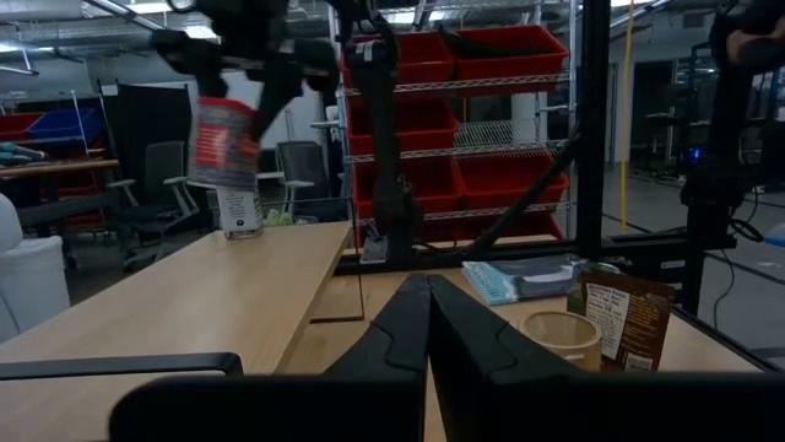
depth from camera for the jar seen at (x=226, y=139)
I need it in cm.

Approximately 38 centimetres

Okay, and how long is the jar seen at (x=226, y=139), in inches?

Approximately 3 inches

